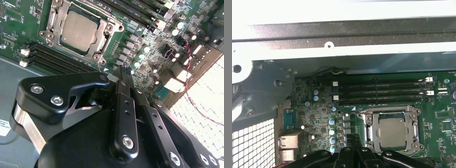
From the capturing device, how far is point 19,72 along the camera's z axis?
0.209 m

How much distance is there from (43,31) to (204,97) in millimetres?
223

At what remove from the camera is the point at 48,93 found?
0.243 ft

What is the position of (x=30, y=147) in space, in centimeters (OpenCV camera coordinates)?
(-8.3, 6.6, 14.0)

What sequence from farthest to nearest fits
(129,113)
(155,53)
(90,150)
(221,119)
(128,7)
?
(155,53), (128,7), (221,119), (129,113), (90,150)

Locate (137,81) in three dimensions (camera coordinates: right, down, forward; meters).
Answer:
(0.042, -0.003, 0.228)

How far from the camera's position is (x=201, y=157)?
0.256ft

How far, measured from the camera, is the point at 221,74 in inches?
6.06

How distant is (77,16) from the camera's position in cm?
17.1

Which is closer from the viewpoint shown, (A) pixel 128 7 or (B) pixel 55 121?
(B) pixel 55 121

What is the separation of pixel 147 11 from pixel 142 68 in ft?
0.257

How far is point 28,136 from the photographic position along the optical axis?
0.078 metres

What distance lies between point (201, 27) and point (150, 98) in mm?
126

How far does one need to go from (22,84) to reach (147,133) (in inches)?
2.92

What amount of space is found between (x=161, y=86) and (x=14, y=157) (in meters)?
0.209

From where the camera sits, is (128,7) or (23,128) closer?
(23,128)

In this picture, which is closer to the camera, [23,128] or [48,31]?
[23,128]

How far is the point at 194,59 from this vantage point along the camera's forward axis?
0.613ft

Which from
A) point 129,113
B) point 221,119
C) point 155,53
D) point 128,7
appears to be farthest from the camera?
point 155,53

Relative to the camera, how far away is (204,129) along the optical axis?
0.474ft

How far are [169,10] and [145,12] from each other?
2.7cm

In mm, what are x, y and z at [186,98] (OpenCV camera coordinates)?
(101, 21, 185)

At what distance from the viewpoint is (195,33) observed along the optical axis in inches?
7.11
